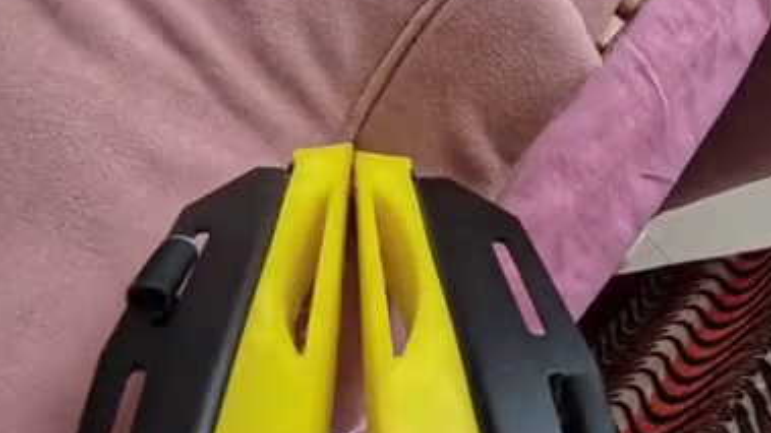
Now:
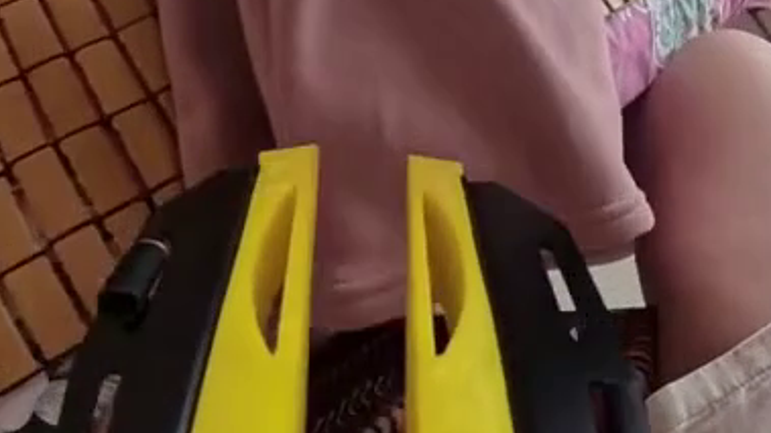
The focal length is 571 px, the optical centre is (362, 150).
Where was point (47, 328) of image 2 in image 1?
out of view
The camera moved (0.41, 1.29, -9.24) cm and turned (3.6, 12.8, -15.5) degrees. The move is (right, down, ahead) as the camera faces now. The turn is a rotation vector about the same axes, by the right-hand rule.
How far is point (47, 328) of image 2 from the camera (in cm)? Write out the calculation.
Same point in image 1: out of view, so can't triangulate
Depth by eye ≈ 23.8 cm
